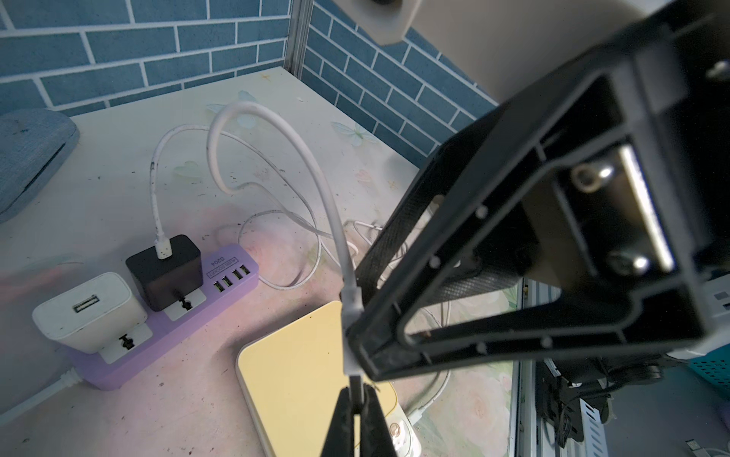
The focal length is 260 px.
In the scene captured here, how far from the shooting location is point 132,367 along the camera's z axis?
21.2 centimetres

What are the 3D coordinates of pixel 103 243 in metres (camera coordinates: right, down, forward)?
(-0.269, -0.002, 0.271)

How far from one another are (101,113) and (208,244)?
25.0cm

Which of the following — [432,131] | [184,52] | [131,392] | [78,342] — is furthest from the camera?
[432,131]

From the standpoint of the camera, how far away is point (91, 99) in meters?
0.355

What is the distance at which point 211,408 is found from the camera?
233 millimetres

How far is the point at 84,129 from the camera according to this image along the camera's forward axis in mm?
334

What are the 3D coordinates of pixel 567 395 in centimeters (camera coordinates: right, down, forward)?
(30.7, 20.4, 36.9)

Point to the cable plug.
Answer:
(351, 315)

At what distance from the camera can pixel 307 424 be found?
22.4 cm

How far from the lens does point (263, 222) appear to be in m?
0.359

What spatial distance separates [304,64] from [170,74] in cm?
33.3

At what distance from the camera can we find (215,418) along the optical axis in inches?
9.05

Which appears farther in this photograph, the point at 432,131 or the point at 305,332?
the point at 432,131

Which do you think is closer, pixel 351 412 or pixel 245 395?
pixel 351 412

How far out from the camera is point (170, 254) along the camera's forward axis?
0.694 ft

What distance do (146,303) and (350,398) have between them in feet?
0.759

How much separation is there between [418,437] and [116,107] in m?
0.578
